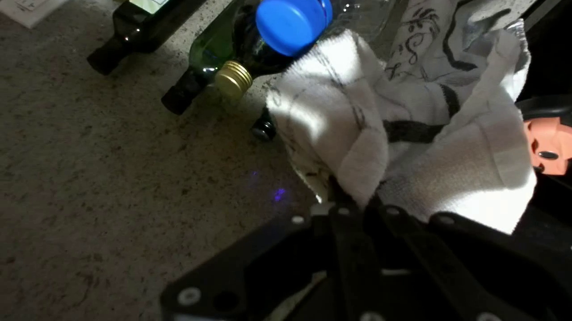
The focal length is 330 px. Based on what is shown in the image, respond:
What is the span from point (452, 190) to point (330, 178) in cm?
6.0

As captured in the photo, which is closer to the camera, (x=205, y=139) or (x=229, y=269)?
(x=229, y=269)

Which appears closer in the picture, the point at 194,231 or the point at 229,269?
the point at 229,269

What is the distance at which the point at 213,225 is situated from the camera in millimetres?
406

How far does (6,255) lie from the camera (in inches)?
14.41

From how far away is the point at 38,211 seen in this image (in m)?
0.388

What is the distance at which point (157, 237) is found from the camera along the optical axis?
393 millimetres

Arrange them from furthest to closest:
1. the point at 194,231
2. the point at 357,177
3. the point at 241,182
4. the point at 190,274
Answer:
the point at 241,182
the point at 194,231
the point at 357,177
the point at 190,274

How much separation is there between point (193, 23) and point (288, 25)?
394 mm

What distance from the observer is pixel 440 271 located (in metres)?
0.087

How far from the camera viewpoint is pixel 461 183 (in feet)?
0.524

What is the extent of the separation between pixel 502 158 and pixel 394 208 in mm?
72

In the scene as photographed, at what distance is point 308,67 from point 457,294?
0.118 m

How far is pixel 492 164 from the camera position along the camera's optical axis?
160 mm

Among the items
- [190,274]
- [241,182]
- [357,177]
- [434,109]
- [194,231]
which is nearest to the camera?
[190,274]

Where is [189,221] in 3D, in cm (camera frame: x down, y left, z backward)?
(7.4, 12.3, -40.5)

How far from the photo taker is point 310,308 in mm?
83

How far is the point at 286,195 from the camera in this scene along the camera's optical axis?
1.419 ft

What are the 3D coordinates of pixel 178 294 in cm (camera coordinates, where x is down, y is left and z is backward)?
(3.4, 2.9, -8.5)

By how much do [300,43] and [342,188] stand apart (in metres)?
0.099

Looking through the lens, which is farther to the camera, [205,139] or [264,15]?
[205,139]

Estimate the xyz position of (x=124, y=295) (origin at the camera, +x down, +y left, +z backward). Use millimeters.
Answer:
(149, 183, -365)

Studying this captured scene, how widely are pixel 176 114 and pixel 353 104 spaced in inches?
14.19
